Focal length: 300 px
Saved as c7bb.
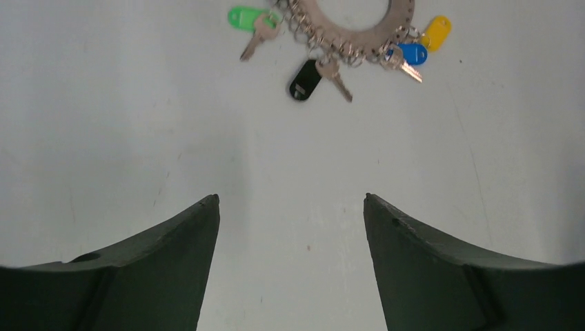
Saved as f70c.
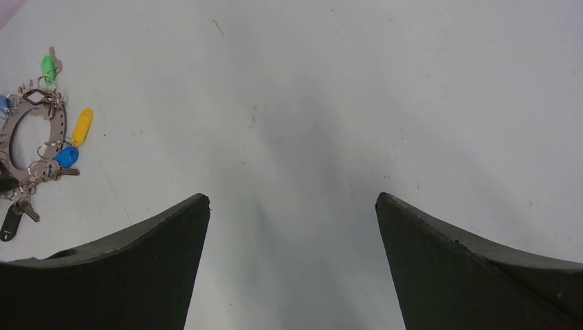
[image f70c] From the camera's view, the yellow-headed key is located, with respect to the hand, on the left.
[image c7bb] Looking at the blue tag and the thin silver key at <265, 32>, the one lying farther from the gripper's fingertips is the blue tag.
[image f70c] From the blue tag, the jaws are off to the right as seen in the photo.
